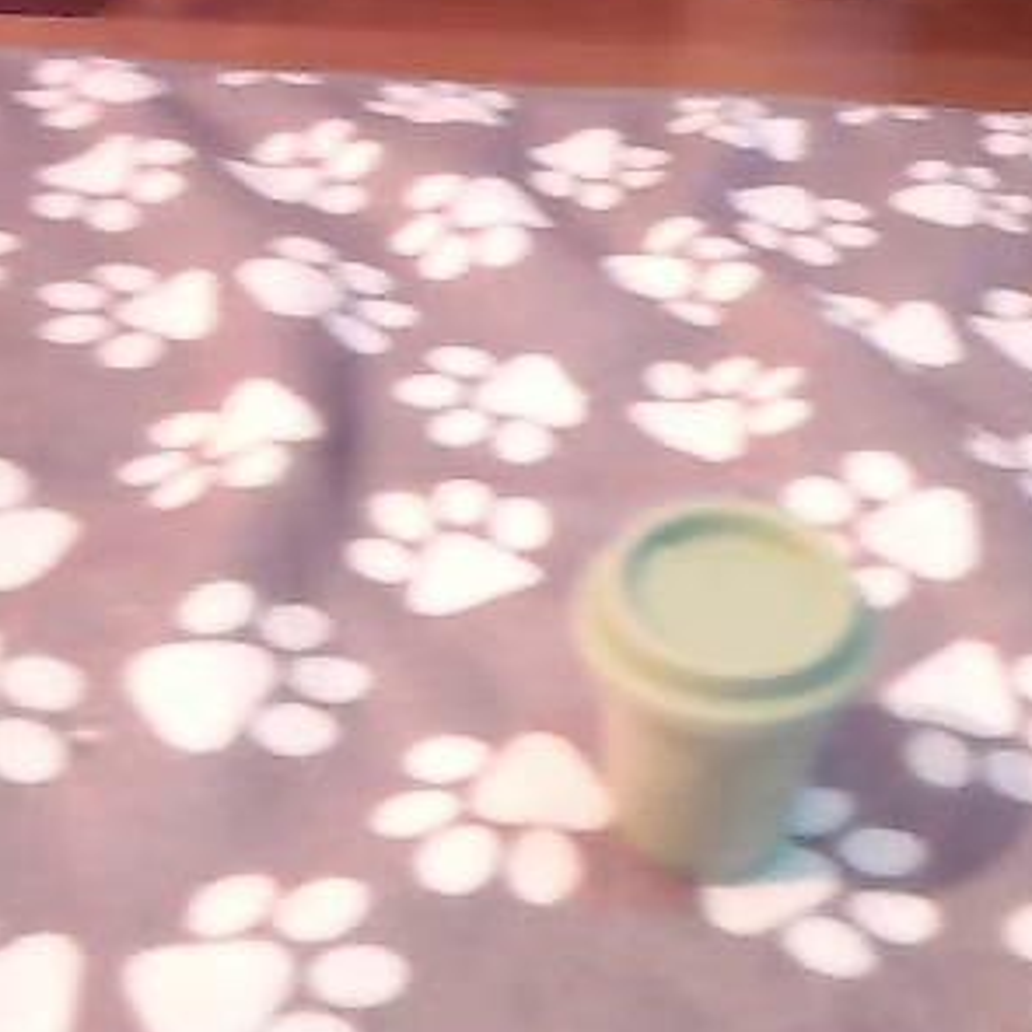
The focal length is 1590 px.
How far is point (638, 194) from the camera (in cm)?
34.4
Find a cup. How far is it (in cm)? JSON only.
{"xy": [722, 627], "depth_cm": 18.7}
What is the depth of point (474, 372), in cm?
29.2
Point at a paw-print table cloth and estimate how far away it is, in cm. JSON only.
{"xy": [92, 467], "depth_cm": 26.3}
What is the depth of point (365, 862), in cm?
20.8
